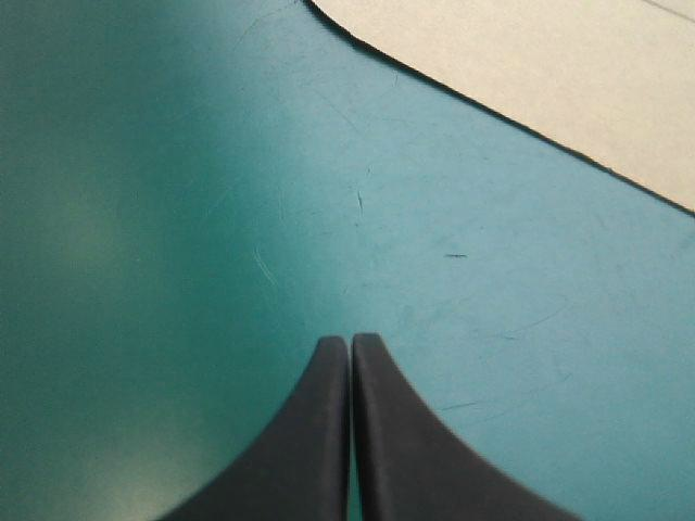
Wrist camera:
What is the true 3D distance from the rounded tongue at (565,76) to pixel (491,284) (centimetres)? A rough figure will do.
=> 11
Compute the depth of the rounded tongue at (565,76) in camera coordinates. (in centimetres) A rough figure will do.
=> 25
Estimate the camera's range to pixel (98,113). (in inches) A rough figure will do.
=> 10
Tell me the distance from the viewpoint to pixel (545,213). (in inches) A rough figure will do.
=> 9
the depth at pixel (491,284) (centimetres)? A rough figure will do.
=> 22
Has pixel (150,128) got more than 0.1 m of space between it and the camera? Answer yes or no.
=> Yes.
